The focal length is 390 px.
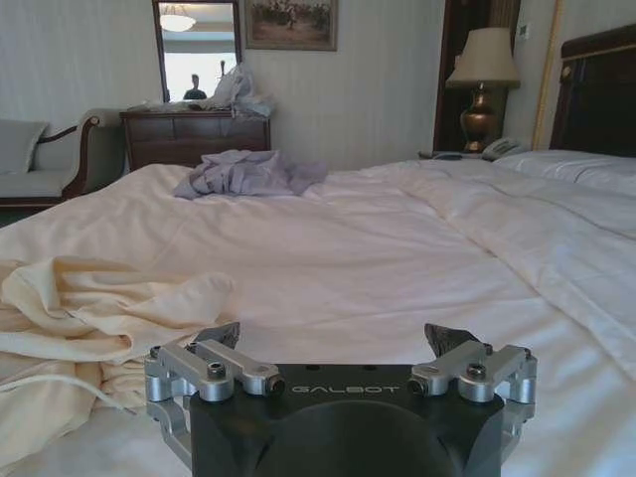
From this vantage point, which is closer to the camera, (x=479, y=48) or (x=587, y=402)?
(x=587, y=402)

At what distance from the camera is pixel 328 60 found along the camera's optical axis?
345.5cm

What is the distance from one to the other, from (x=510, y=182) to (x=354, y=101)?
2759mm

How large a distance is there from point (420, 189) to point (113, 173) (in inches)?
119.77

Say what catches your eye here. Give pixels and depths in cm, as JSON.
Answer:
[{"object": "clothes", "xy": [90, 318], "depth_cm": 37.8}]

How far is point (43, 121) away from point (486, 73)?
353.4cm

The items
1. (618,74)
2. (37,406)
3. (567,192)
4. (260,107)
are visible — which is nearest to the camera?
(37,406)

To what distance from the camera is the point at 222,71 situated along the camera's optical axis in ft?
11.084

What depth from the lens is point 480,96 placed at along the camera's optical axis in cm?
241.7

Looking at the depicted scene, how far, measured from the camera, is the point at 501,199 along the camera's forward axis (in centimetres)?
90.5

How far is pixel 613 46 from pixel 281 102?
2.479 m

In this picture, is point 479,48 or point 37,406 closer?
point 37,406

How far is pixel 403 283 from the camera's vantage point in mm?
596

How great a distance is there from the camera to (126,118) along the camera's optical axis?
301.1 centimetres

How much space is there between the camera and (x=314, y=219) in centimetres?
95.1

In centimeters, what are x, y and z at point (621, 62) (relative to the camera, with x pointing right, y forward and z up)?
(130.5, 163.7, 75.9)

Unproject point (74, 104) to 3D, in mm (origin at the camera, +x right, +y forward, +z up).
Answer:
(-2085, 3372, 1192)

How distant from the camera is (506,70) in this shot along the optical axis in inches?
87.64
